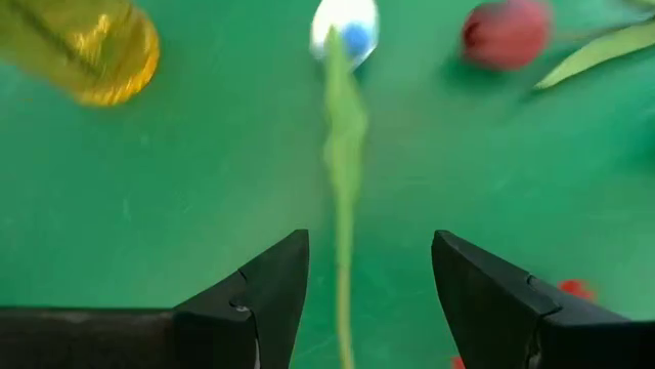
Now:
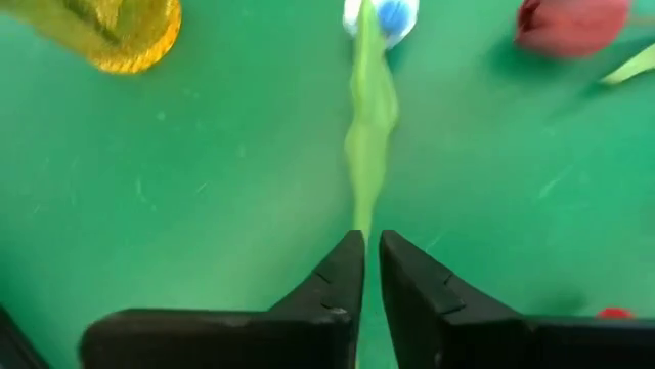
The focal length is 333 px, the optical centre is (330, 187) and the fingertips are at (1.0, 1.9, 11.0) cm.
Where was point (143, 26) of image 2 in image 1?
[125, 58]
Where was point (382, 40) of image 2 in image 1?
[349, 60]
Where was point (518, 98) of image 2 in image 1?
[469, 105]
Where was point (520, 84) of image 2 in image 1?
[470, 92]
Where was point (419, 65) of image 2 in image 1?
[381, 79]
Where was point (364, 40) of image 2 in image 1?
[335, 61]
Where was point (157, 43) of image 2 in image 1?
[138, 73]
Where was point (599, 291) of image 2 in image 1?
[558, 267]
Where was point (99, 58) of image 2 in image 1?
[82, 91]
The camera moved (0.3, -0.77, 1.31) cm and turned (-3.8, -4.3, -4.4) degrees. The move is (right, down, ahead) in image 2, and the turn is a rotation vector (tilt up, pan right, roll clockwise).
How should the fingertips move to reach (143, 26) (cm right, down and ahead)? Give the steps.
Same point in image 1: (125, 58)
Lens distortion: small
Without the rotation = (125, 58) rotated by (3.8, 4.3, 4.4) degrees = (164, 23)
Disparity in x = 164 − 143 = 21 px
Pixels from centre = 164 − 330 = -166 px
Depth = (focal length × move right − pixels from centre × move ahead) / disparity = (333 × 0.3 − (-166) × 1.31) / 21 = (99.9 − (-217.46)) / 21 = 317.36 / 21 = 15.1 cm
Right of the camera ≈ -8.6 cm
Down from the camera ≈ -7.4 cm
From the fingertips = (right, down, depth) − fingertips = (-8.6, -7.4, 15.1) − (1.0, 1.9, 11.0) = (-9.6, -9.3, 4.1) cm
Between the fingers? no
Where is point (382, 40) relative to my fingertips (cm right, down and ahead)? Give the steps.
Same point in image 1: (349, 60)
Lens distortion: small
Without the rotation = (349, 60) rotated by (3.8, 4.3, 4.4) degrees = (386, 36)
Disparity in x = 386 − 382 = 4 px, too small to triangulate
Estimated depth ≈ 15.7 cm
Right of the camera = (x − centre x) × depth / focal length = (382 − 330) × 15.7 / 333 = 2.5 cm
Down from the camera = (y − centre y) × depth / focal length = (40 − 187) × 15.7 / 333 = -6.9 cm
From the fingertips = (right, down, depth) − fingertips = (2.5, -6.9, 15.7) − (1.0, 1.9, 11.0) = (1.5, -8.8, 4.7) cm
Between the fingers? no
